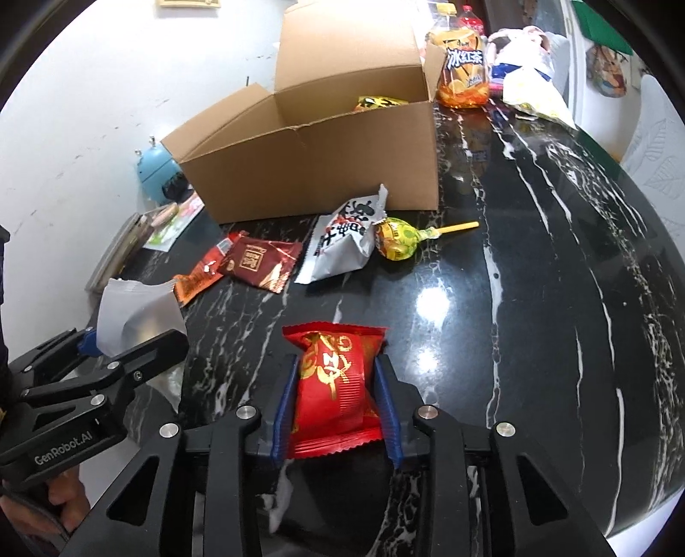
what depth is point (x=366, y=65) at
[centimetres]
26.6 centimetres
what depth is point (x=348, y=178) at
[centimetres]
18.2 centimetres
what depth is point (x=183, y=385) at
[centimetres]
15.8 centimetres
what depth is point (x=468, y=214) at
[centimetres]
17.9 centimetres
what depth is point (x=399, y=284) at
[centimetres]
16.0 centimetres
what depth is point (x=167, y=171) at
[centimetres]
33.3 centimetres
